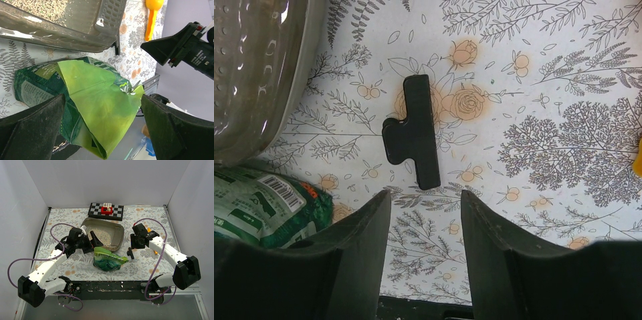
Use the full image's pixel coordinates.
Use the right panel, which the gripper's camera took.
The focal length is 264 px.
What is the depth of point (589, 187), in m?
0.241
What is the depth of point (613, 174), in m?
0.234
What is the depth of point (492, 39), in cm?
19.6
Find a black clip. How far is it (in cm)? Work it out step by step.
Location: (415, 130)
Edges: (383, 136), (434, 131)
Apparent size = √((434 - 383)² + (136 - 131)²) = 51 px
Real size ≈ 4.3 cm
Distance = focal length × real size / apparent size = 264 × 4.3 / 51 = 22.3 cm
